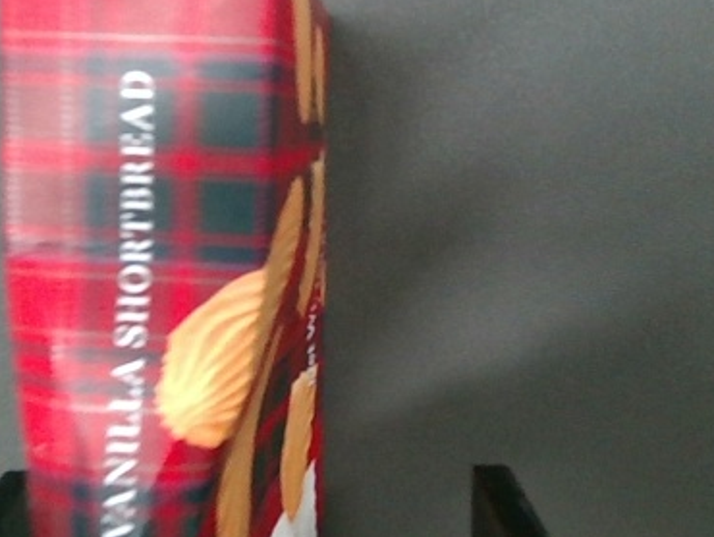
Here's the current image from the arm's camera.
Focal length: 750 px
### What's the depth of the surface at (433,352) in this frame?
Approximately 21.3 cm.

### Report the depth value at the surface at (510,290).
21.1 cm, roughly.

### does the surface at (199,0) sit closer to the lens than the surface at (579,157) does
Yes.

